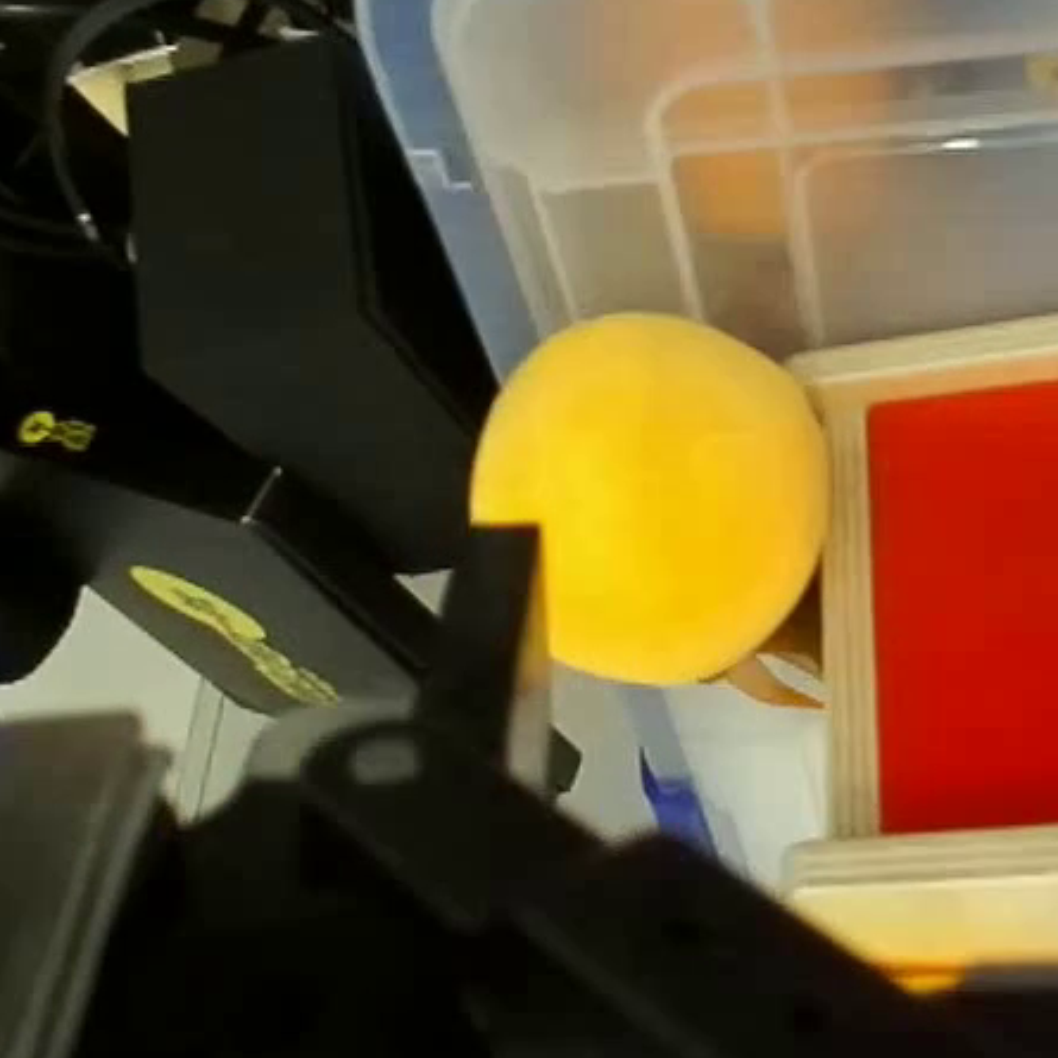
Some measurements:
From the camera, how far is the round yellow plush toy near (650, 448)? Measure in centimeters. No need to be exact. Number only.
29
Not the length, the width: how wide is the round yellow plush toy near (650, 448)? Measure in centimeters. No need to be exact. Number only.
6
